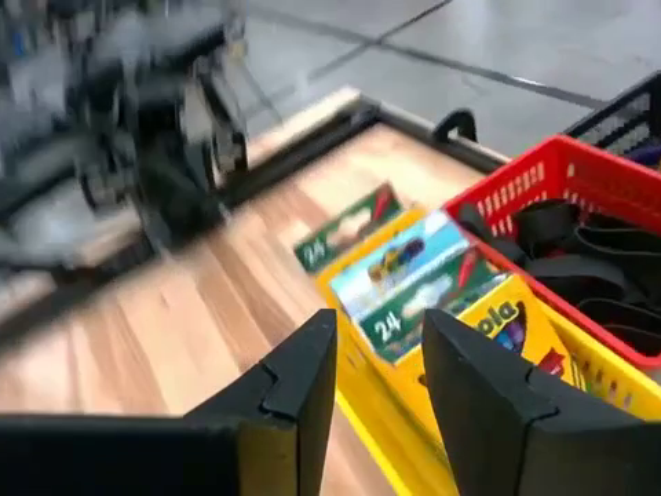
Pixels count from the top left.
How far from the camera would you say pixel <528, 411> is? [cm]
5.9 cm.
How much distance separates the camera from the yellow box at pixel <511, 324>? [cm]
19.6 cm.
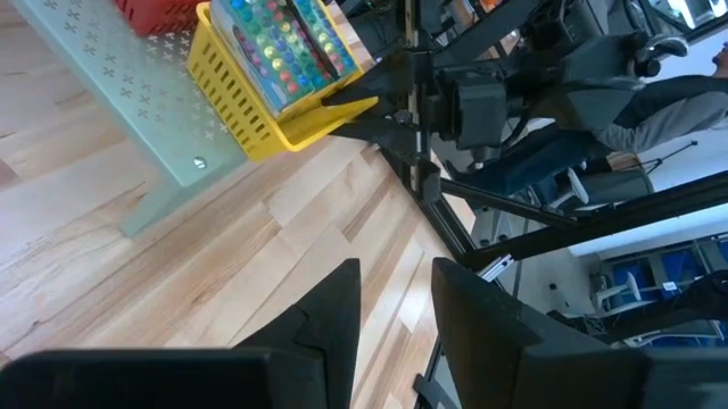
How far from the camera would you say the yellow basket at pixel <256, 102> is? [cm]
25.0 cm.
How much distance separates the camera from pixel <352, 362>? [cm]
8.5 cm.
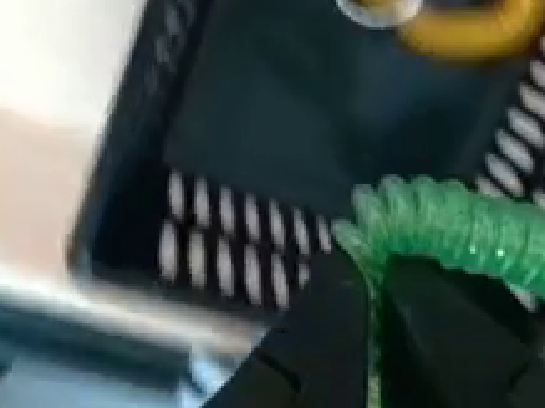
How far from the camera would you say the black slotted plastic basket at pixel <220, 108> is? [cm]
20.8 cm.
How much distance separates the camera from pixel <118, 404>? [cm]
24.3 cm.
